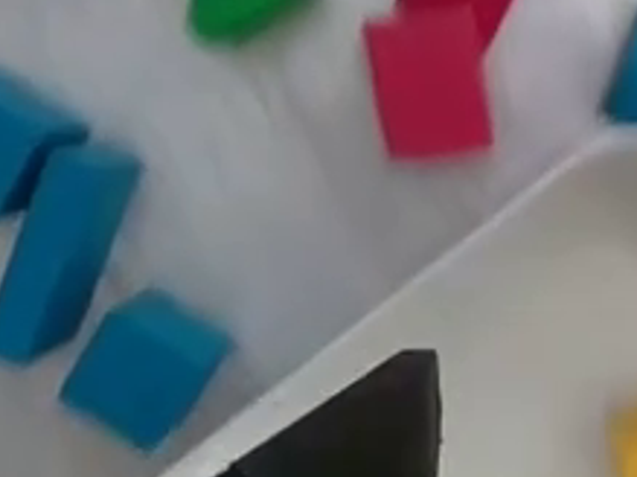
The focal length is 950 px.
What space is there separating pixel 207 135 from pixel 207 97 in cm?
1.1

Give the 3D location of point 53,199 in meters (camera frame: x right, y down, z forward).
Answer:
(-0.067, -0.011, 0.274)

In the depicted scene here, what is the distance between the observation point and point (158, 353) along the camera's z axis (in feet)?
0.898

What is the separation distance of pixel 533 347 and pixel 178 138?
0.121m

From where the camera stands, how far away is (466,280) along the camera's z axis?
0.277 metres

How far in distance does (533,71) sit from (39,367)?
0.175m

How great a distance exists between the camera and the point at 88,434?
31.6cm

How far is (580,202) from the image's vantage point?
26.5 cm

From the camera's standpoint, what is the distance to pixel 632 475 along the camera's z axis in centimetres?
24.4

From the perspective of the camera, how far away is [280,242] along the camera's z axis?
0.292 metres

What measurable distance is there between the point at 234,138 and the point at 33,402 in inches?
4.11

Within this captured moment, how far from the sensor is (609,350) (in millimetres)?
270

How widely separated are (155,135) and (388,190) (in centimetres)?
6.9

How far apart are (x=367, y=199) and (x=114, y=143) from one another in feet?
0.247

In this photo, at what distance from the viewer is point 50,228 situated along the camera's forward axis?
27.5 cm

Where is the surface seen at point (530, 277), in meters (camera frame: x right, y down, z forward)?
(0.062, 0.012, 0.272)

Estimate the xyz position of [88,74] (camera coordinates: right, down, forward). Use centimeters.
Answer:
(-6.4, -4.8, 29.5)

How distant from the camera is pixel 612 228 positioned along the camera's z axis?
0.867 ft
